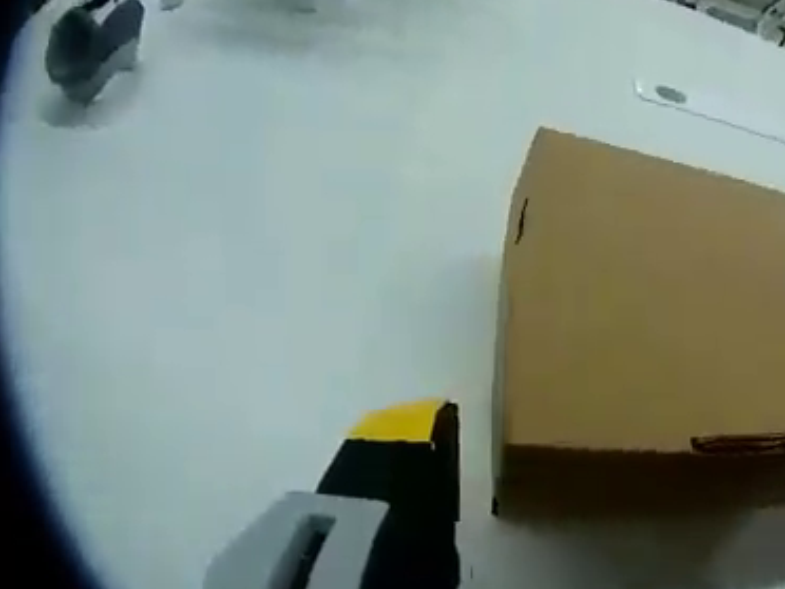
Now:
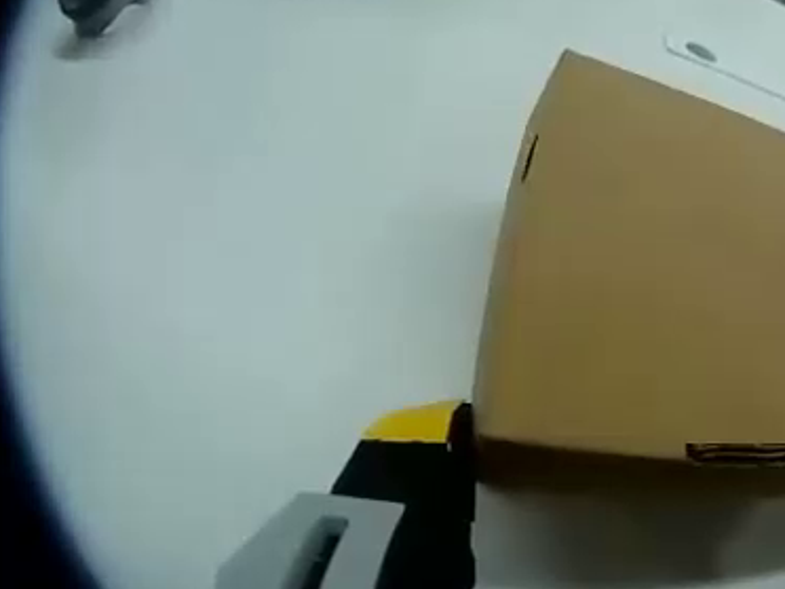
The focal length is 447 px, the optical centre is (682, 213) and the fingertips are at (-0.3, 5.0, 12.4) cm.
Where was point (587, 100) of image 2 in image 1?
[569, 178]
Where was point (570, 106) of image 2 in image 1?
[554, 177]
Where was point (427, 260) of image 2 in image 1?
[431, 313]
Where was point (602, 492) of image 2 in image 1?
[604, 519]
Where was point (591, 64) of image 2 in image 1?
[568, 139]
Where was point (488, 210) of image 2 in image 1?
[485, 263]
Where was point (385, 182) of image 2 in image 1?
[385, 244]
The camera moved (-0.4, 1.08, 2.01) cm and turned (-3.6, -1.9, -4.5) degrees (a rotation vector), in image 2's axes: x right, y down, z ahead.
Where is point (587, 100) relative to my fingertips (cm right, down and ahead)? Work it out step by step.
Same point in image 1: (569, 178)
Lens distortion: small
Without the rotation = (569, 178) rotated by (3.6, 1.9, 4.5) degrees = (588, 142)
Parallax in y = 142 - 100 = 42 px
Pixels from centre = 142 - 213 = -71 px
Depth = (focal length · move down - pixels from centre · move ahead) / parallax = (447 · 1.08 - (-71) · 2.01) / 42 = (482.76 - (-142.71)) / 42 = 625.47 / 42 = 14.9 cm
Right of the camera ≈ -3.3 cm
Down from the camera ≈ -3.9 cm
From the fingertips = (right, down, depth) - fingertips = (-3.3, -3.9, 14.9) - (-0.3, 5.0, 12.4) = (-3.0, -8.9, 2.5) cm
Between the fingers? no
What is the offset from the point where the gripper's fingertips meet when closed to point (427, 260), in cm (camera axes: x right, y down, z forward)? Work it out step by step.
Same point in image 1: (431, 313)
Lens distortion: too large to triangulate
Estimated depth ≈ 18.0 cm
Right of the camera ≈ -11.7 cm
Down from the camera ≈ 2.2 cm
From the fingertips = (right, down, depth) - fingertips = (-11.7, 2.2, 18.0) - (-0.3, 5.0, 12.4) = (-11.4, -2.8, 5.6) cm
Between the fingers? no
